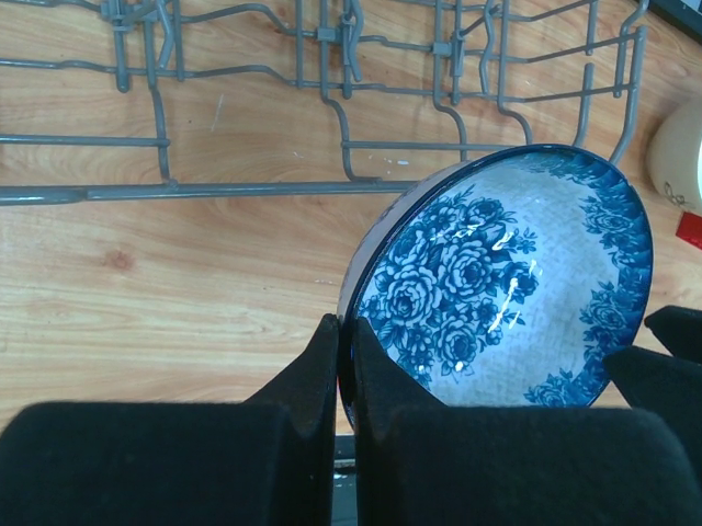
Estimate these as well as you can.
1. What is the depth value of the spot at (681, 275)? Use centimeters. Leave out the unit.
51.4
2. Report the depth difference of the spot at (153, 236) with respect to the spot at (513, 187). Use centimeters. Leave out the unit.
11.1
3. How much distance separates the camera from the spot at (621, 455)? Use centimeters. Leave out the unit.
3.2
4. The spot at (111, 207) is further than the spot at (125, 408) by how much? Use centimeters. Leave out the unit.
23.2
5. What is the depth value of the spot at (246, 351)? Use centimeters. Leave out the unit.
31.7
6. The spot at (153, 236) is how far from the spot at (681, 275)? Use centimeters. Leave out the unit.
53.3
